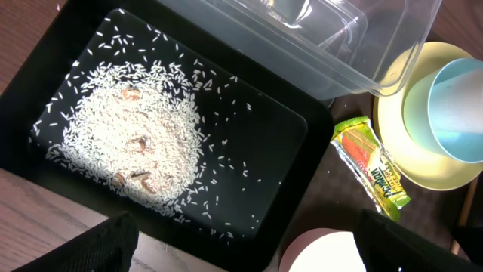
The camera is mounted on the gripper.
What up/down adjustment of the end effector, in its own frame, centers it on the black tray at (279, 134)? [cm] down 5.0
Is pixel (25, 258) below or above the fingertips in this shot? Below
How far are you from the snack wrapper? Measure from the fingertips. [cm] 25.0
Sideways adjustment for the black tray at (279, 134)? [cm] right 4.2
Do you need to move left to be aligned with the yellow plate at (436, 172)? No
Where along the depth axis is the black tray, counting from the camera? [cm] 28.1
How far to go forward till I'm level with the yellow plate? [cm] 19.4
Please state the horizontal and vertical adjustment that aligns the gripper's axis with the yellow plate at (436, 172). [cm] right 25.3, down 11.0
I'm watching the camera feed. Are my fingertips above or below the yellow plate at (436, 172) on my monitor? Below
